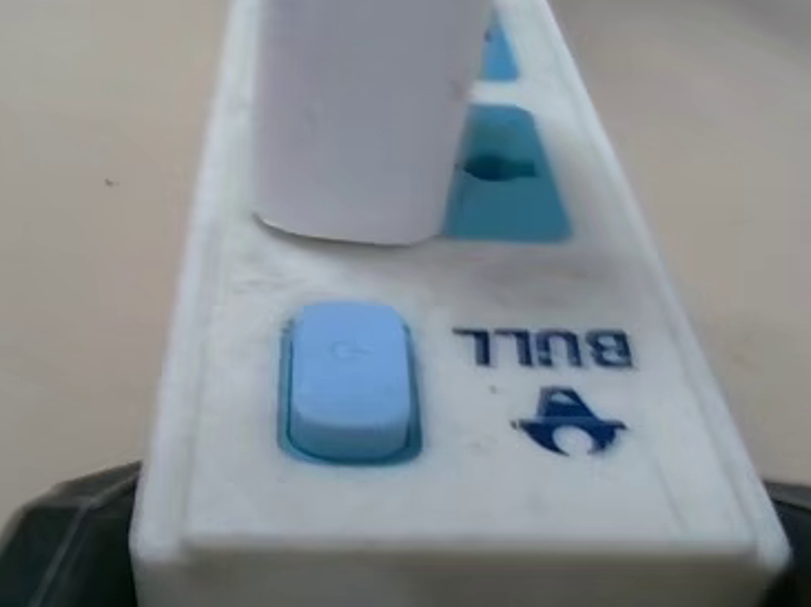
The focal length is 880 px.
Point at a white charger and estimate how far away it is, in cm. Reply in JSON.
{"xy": [450, 484], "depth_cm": 7.3}
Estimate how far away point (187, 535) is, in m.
0.07
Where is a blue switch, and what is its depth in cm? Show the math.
Location: (353, 399)
Edges: (284, 383), (413, 383)
Span in pixels = 413 - 284 = 129 px
Actual span ≈ 1.1 cm
Distance from the camera = focal length · actual span / span in pixels = 880 · 1.1 / 129 = 7.5 cm
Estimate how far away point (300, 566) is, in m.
0.07
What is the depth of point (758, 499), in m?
0.07
